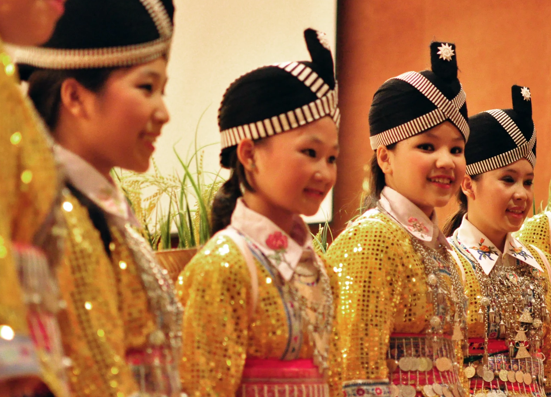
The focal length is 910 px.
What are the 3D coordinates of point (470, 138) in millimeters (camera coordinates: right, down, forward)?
(663, -203, 3064)

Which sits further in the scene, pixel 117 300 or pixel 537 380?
pixel 537 380

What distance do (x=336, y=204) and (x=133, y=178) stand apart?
13.0 feet

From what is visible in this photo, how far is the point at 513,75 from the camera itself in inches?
250

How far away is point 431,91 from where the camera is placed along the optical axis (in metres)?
2.55

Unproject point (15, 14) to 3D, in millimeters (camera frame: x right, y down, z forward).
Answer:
(-310, -219, 1089)

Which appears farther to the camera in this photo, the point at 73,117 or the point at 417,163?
the point at 417,163

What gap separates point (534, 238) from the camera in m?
3.28

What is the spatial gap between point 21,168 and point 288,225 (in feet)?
3.85

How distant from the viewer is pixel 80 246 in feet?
4.40

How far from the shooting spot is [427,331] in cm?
238

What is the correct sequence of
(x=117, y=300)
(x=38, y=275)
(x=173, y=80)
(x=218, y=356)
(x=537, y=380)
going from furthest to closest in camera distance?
(x=173, y=80)
(x=537, y=380)
(x=218, y=356)
(x=117, y=300)
(x=38, y=275)

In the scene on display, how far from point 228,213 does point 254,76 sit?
0.33 m

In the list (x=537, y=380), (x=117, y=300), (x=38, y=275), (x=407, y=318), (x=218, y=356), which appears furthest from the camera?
(x=537, y=380)

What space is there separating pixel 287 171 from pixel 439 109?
0.70 m

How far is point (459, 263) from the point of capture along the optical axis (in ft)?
9.25

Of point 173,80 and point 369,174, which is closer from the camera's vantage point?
point 369,174

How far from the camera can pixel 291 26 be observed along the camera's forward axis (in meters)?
7.22

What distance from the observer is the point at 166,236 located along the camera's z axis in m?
2.85

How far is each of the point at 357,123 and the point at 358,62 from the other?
50 cm

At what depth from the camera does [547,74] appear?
242 inches

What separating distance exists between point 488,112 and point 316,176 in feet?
4.29

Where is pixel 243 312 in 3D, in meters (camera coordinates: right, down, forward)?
(-0.07, 0.23, 1.85)
